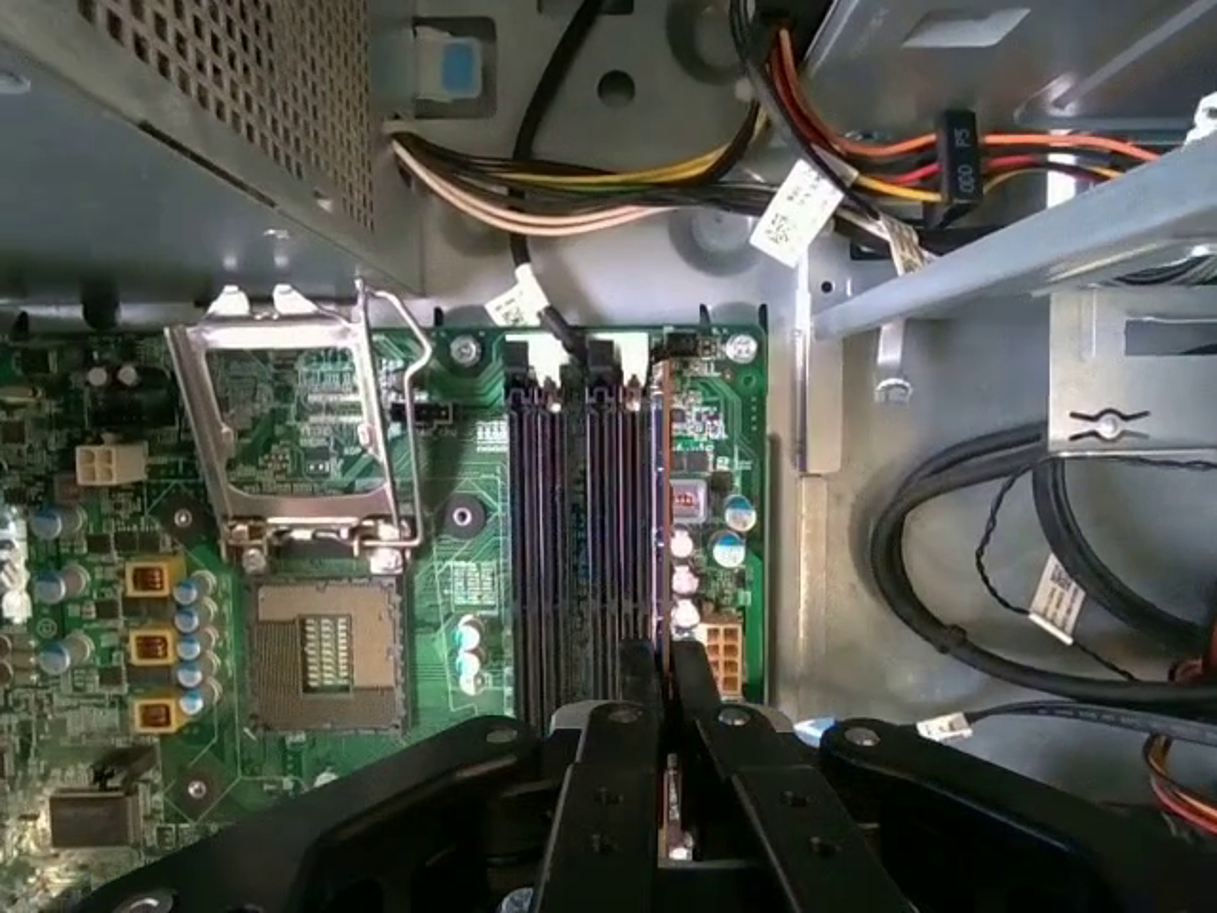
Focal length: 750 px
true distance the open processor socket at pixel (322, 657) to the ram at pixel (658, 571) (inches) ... 3.7
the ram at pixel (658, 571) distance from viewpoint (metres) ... 0.190
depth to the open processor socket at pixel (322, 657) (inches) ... 7.9
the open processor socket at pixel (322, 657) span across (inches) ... 1.6
